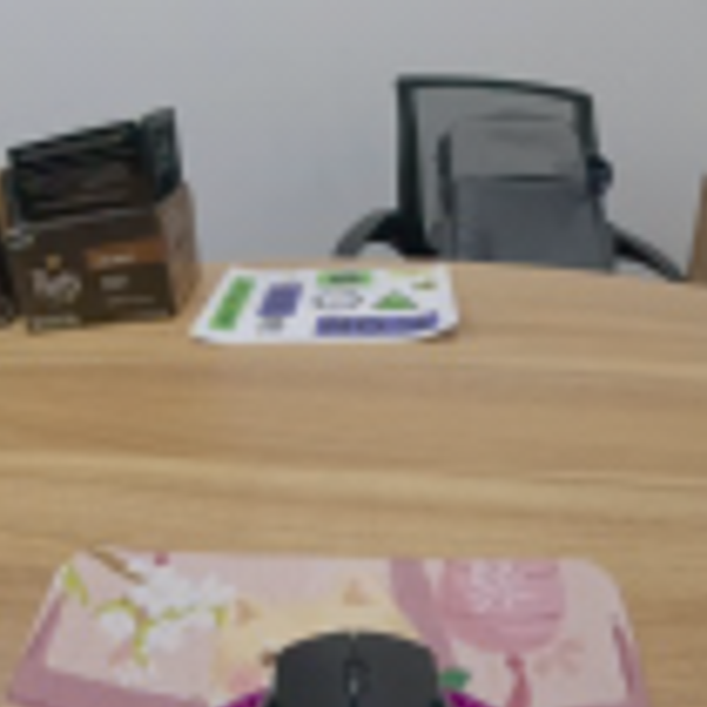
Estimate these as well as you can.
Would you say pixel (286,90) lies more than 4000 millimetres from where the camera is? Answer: no
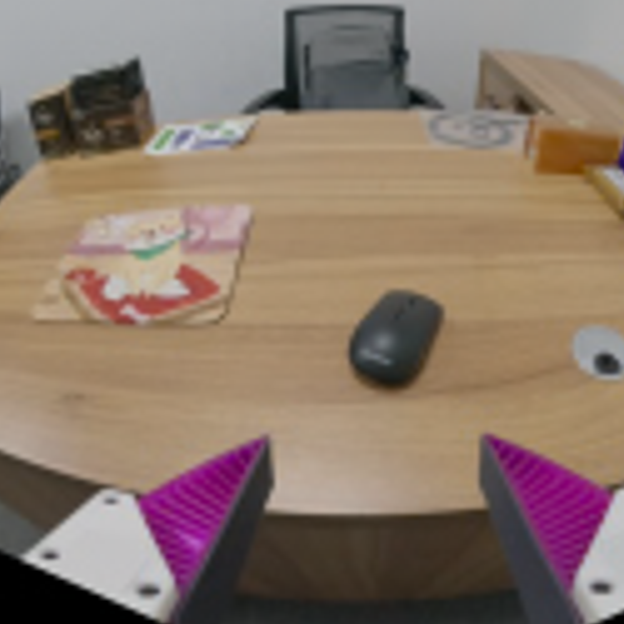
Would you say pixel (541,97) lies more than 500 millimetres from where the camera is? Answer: yes
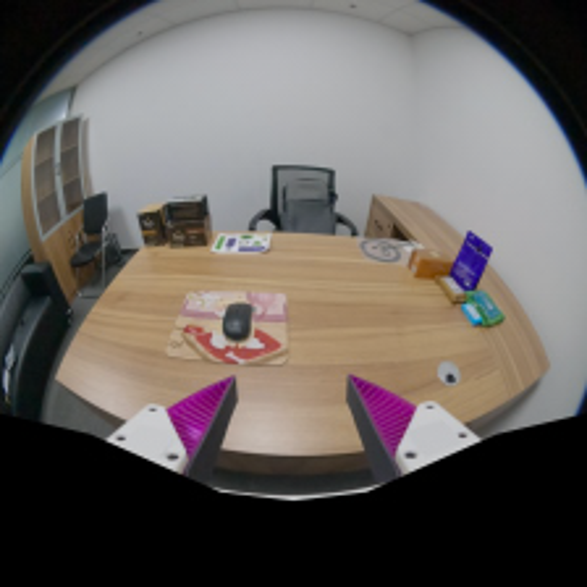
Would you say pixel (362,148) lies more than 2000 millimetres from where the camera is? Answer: no
